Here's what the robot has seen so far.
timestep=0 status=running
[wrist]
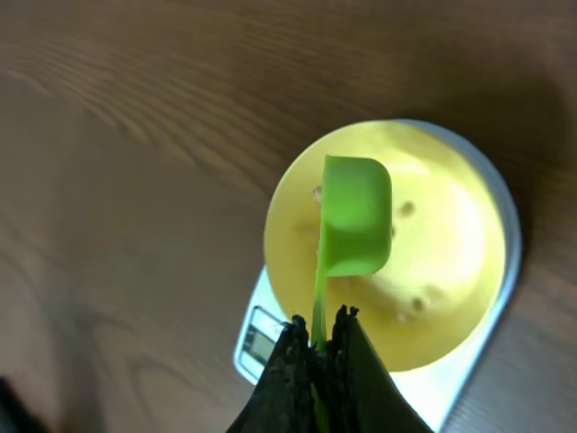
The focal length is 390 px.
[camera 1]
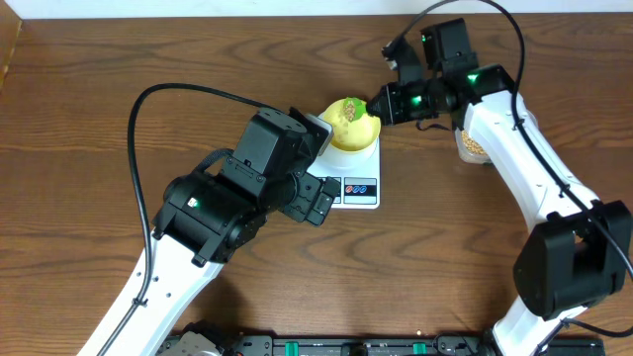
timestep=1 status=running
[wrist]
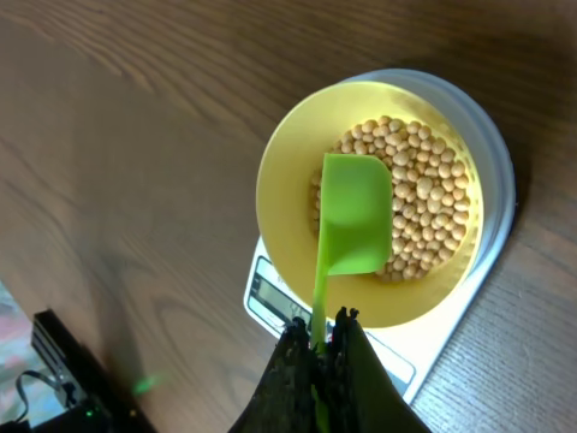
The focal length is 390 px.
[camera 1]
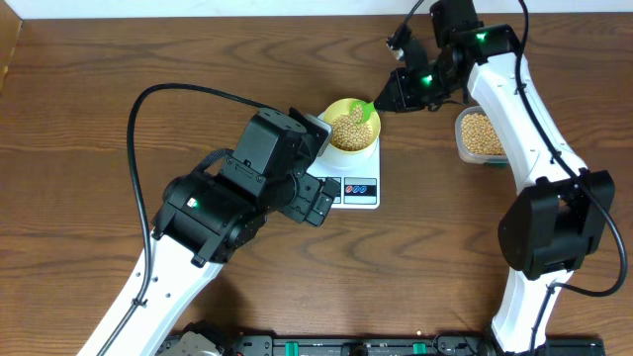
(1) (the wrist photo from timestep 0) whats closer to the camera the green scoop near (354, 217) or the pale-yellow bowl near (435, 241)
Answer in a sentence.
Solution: In the comparison between the green scoop near (354, 217) and the pale-yellow bowl near (435, 241), the closer to the camera is the green scoop.
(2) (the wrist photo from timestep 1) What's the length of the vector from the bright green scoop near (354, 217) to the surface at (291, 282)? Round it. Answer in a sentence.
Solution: Taking depth into account, the bright green scoop near (354, 217) and the surface at (291, 282) are 10 cm apart.
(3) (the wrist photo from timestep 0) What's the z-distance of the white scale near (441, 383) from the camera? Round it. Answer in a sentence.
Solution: The depth of the white scale near (441, 383) is 22 cm.
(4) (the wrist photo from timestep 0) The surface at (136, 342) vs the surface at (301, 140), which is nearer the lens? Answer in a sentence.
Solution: From the camera's viewpoint, the closer of the surface at (136, 342) and the surface at (301, 140) is the surface at (301, 140).
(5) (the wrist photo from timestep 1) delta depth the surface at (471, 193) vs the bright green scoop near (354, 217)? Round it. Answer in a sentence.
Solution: The surface at (471, 193) is farther from the camera than the bright green scoop near (354, 217) by 7 cm.
